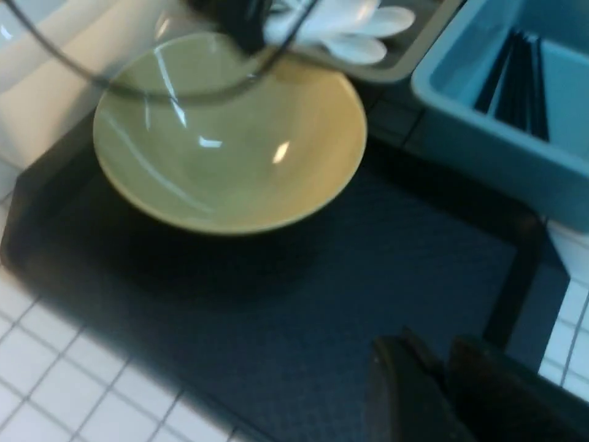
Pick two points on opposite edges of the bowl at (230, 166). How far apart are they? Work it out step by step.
Actual size ≈ 22.1 cm
Edge pixels: (100, 100), (351, 177)
Size in the image = √((351 - 100)² + (177 - 100)²) = 263 px
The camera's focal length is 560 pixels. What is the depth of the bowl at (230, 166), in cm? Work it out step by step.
Depth = focal length · actual size / size in the image = 560 · 22.1 / 263 = 47.1 cm
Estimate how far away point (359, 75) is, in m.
0.47
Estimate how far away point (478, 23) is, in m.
0.54
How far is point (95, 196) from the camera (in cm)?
52.3
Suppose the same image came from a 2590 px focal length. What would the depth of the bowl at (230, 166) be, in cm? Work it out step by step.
Depth = focal length · actual size / size in the image = 2590 · 22.1 / 263 = 217.6 cm
